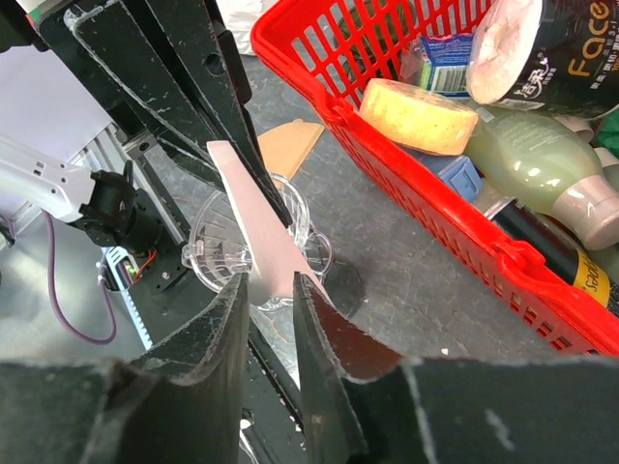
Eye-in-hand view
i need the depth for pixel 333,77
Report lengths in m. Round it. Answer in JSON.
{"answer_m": 0.49}
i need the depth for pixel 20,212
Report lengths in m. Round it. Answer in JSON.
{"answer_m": 0.79}
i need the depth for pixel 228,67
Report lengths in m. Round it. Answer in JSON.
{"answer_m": 0.21}
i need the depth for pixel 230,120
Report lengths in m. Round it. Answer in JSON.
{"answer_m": 0.18}
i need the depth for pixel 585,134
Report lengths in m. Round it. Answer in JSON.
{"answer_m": 0.44}
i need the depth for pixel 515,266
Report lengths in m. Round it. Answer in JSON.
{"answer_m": 0.22}
